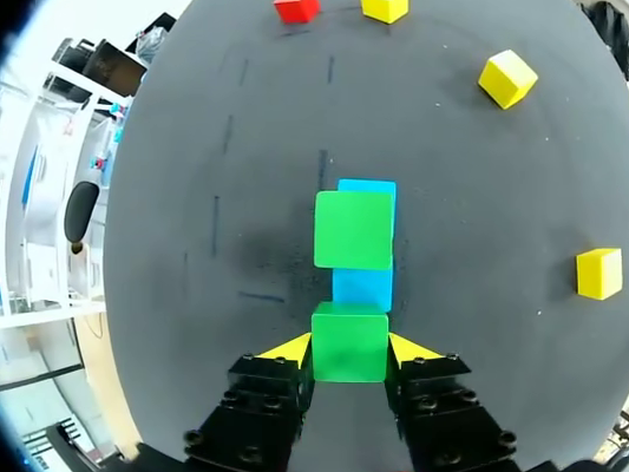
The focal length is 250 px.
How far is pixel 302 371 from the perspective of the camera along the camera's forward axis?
3.07 inches

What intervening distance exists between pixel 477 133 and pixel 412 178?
60 millimetres

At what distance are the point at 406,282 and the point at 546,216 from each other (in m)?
0.113

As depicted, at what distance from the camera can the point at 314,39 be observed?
171mm

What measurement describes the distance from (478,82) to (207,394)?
346mm

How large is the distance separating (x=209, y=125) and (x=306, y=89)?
0.091 meters

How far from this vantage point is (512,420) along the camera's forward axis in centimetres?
10.5

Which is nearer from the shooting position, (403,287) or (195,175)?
(403,287)

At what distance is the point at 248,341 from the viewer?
16.8 centimetres

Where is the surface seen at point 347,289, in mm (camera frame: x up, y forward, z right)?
(-27, 121, 16)

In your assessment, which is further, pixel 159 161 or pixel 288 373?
pixel 159 161

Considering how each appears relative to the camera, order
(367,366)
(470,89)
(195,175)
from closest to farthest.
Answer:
(367,366)
(470,89)
(195,175)

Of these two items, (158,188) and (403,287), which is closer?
(403,287)

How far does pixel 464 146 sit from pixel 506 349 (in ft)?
0.464

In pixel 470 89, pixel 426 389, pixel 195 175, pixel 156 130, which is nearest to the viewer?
pixel 426 389

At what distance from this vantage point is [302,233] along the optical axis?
16.0 cm

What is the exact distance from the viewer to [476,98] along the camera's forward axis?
0.131 meters

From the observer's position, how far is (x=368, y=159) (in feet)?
0.496

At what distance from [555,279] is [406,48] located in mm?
209

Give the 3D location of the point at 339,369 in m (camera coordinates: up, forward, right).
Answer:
(-0.054, 0.090, 0.009)

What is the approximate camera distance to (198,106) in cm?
20.0

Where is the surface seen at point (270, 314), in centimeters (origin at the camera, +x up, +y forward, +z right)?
(-5.3, 16.4, -3.1)

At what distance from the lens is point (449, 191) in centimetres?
13.5
